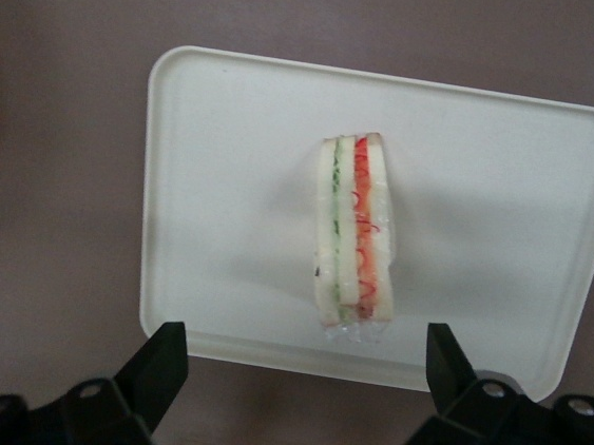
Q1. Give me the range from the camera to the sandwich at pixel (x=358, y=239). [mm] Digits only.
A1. 268

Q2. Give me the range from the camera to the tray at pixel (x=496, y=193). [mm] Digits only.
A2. 335

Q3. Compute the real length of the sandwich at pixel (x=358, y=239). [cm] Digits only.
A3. 13.9

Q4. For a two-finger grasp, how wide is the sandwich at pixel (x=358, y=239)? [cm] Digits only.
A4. 5.1

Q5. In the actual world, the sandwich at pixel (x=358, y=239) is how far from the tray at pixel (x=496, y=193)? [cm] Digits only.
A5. 13.7

